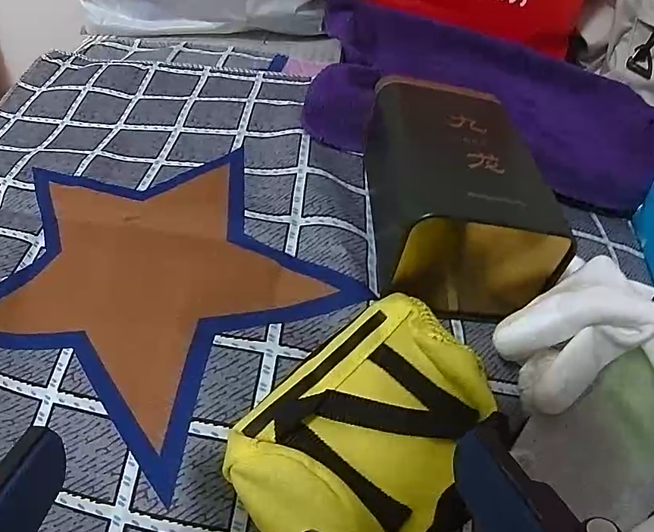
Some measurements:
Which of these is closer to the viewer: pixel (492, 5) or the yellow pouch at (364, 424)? yellow pouch at (364, 424)
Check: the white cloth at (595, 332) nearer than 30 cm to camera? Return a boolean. True
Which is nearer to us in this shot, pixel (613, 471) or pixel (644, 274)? pixel (613, 471)
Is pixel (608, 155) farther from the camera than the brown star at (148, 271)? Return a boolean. True
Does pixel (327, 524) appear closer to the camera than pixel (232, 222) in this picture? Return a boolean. True
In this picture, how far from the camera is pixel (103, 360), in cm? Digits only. 17.3
